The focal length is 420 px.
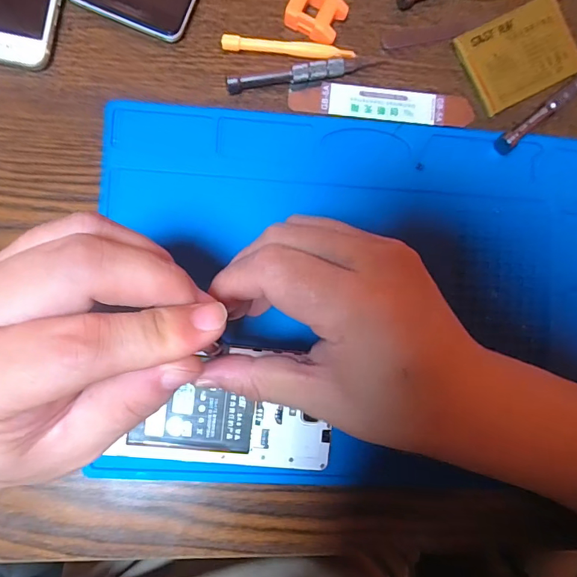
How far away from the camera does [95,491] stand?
24.0 centimetres

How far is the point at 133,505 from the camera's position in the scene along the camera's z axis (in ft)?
0.796

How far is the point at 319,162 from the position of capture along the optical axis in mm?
274

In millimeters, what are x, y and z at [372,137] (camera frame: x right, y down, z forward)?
(53, -96, 278)

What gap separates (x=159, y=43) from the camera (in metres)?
0.267

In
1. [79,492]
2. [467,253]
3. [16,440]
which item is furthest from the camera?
[467,253]

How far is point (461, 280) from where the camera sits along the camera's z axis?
28.2 centimetres

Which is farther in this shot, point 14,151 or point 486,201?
point 486,201

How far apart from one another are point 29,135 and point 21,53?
0.047 m

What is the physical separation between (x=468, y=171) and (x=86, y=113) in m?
0.245

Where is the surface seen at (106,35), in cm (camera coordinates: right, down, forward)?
(-11.3, -15.6, 26.1)

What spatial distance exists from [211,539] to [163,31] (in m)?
0.312

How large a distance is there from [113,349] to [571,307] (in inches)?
11.39

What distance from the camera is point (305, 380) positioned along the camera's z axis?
0.179m

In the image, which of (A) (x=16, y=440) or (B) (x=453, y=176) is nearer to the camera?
(A) (x=16, y=440)

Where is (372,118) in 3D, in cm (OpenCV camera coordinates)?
(5.3, -10.8, 27.9)

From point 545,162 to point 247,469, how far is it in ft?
0.905

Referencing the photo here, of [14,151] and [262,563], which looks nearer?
[14,151]

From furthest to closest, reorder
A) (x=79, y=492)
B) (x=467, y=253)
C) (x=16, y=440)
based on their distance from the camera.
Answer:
1. (x=467, y=253)
2. (x=79, y=492)
3. (x=16, y=440)

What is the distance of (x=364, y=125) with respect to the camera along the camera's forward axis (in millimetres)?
278

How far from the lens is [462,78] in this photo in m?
0.292

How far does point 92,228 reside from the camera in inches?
5.59

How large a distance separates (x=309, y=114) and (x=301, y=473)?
0.225m
